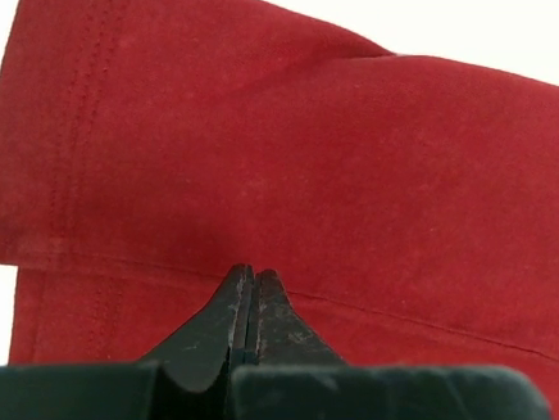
**How far is point column 26, row 287 from me, looking through this camera in mm? Tell me briefly.**
163 mm or so.

**What's the range from the camera to the cloth at column 351, row 161 in mm? Tell me briefly.**
162 mm, roughly.

**point column 473, row 328 vs point column 171, row 351, which is further away
Tell me briefly.**
Point column 473, row 328.

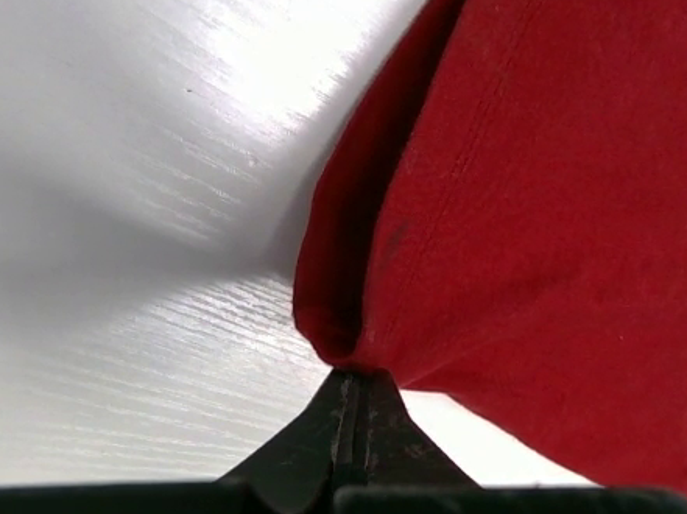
**How far is point column 320, row 17 from me, looking through this camera in mm? Tell me briefly.**
139 mm or so.

**What's the range from the camera to the red t-shirt at column 620, row 221 in mm? Tell me briefly.**
206 mm, roughly.

**point column 544, row 111 vs point column 656, row 295, which is further away
Tell me briefly.**
Point column 656, row 295.

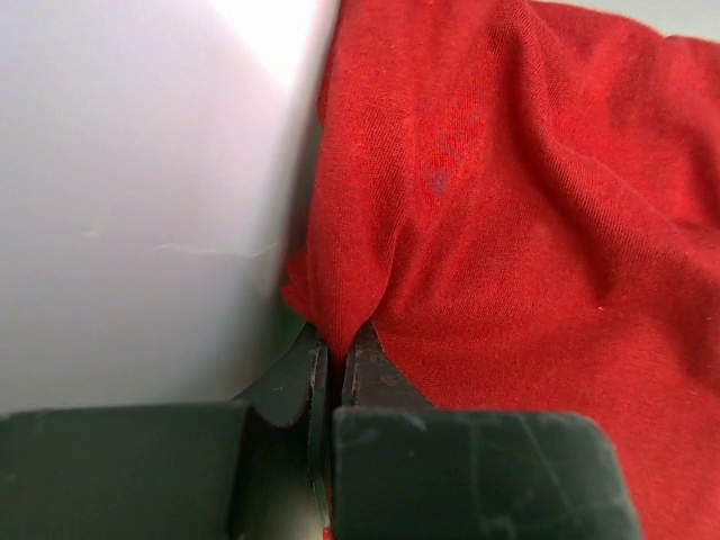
**How far is the red t-shirt at column 495, row 214 from me, looking through this camera in mm? Tell me briefly.**
164 mm or so.

**What's the range from the camera to point column 489, row 186 in mm? Tell me briefly.**
166 mm, roughly.

